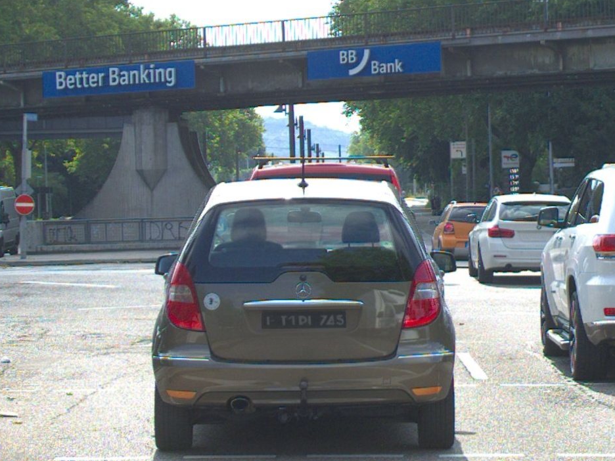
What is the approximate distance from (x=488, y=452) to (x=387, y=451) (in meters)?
0.57

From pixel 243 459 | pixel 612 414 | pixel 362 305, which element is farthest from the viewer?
pixel 612 414

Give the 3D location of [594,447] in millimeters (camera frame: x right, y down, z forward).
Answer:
(1620, 1221, 12710)

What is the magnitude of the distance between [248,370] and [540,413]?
2.42 metres

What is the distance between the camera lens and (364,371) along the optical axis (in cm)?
1302

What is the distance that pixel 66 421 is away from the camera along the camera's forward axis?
561 inches

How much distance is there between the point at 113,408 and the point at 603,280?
4.83 m

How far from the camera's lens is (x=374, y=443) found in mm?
12875

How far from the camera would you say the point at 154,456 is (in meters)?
12.4

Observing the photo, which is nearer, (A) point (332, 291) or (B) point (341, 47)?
(A) point (332, 291)

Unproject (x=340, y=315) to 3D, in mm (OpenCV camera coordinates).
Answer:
(196, 495, 13209)

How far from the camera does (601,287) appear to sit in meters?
18.1

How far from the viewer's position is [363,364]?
1301 centimetres

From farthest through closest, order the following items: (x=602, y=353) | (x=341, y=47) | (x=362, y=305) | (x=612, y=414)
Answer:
(x=341, y=47)
(x=602, y=353)
(x=612, y=414)
(x=362, y=305)

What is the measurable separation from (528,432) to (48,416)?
126 inches

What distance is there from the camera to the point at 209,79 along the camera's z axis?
76.2 meters

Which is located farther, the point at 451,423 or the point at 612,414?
the point at 612,414

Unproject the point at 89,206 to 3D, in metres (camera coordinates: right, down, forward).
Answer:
(-7.43, -0.80, 76.89)

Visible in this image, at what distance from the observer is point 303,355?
13039mm

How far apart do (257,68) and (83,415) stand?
198 ft

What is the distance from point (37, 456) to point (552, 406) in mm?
4100

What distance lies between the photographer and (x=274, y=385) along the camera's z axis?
13.0 metres

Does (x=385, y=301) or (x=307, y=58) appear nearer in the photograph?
(x=385, y=301)
